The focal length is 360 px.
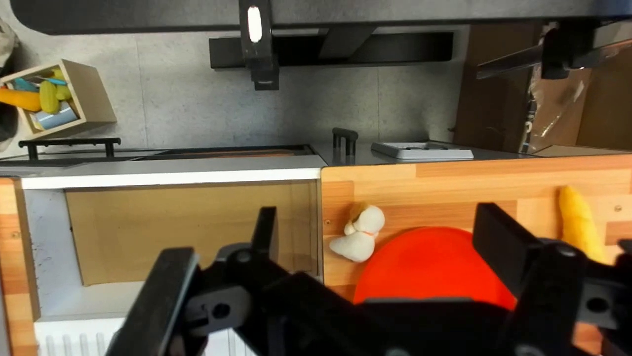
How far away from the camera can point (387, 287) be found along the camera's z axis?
42.4 cm

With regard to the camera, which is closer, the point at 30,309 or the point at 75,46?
the point at 30,309

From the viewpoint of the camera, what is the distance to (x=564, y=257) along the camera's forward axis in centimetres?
11.7

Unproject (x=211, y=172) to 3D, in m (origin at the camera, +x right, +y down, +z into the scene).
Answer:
(-0.125, -0.008, 0.429)

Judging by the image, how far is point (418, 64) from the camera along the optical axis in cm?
96.9

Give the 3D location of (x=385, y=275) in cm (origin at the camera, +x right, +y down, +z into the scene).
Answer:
(8.1, 11.2, 42.1)

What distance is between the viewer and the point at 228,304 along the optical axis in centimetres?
11.2

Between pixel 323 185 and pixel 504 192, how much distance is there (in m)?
0.210

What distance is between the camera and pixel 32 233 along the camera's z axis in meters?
0.421

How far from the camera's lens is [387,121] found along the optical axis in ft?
3.276

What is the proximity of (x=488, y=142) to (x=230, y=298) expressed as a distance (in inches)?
30.25

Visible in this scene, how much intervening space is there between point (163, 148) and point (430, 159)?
2.571ft

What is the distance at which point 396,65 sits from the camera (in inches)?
38.07

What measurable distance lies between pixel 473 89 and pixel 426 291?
630 mm

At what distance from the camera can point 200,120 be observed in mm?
974

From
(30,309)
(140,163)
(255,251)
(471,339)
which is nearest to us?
(471,339)

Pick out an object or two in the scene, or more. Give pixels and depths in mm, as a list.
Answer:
- doll (360, 243): 403 mm
- plate (429, 267): 420 mm

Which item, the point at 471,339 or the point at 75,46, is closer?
the point at 471,339
